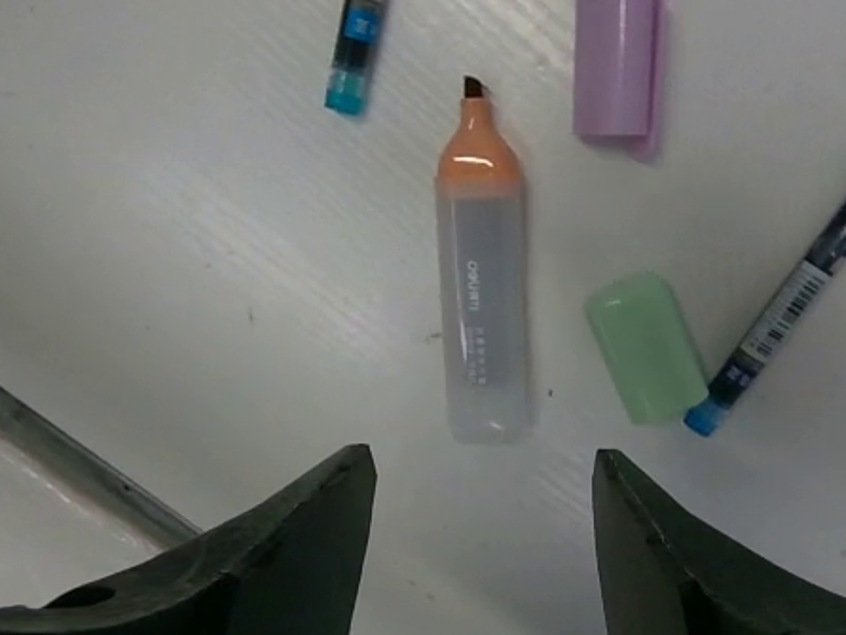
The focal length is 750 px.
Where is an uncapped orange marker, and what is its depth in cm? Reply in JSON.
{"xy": [482, 289], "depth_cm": 21.4}
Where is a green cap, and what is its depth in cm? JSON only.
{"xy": [647, 347], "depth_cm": 20.6}
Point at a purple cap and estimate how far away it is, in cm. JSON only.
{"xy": [615, 50], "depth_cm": 18.1}
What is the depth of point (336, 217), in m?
0.22
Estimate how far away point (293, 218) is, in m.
0.22
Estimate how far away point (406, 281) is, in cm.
22.1
